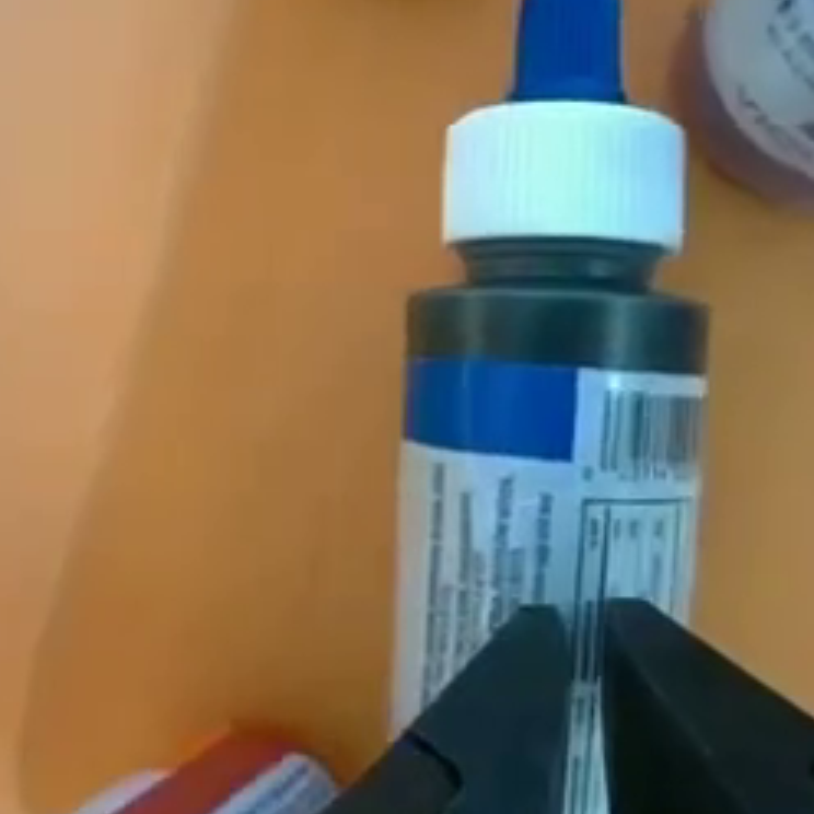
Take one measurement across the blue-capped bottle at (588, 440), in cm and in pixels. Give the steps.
Actual size ≈ 3.1 cm
Opposite edges: (406, 432), (697, 445)
Size in pixels = sqrt((697 - 406)^2 + (445 - 432)^2) = 291 px
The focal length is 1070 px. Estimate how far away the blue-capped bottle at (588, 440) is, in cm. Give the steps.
Depth = focal length * actual size / size in pixels = 1070 * 3.1 / 291 = 11.4 cm
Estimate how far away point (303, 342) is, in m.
0.14
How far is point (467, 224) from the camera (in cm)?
11.1
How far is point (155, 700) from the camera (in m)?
0.15
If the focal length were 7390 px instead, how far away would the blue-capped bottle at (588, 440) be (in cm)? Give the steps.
Depth = focal length * actual size / size in pixels = 7390 * 3.1 / 291 = 78.7 cm
